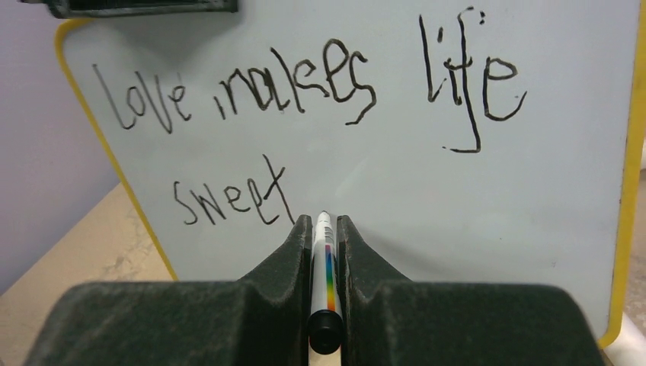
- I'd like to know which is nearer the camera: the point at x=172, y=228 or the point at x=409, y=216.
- The point at x=409, y=216.
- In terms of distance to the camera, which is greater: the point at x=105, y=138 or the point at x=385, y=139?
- The point at x=105, y=138.
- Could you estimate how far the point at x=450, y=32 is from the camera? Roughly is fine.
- 158 millimeters.
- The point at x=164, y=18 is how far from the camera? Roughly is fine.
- 202 millimeters.
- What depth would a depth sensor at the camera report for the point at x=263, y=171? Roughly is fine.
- 230 millimeters.
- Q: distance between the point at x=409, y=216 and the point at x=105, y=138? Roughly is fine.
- 245 millimeters.
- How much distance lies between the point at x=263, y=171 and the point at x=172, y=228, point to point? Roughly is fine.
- 118 millimeters.
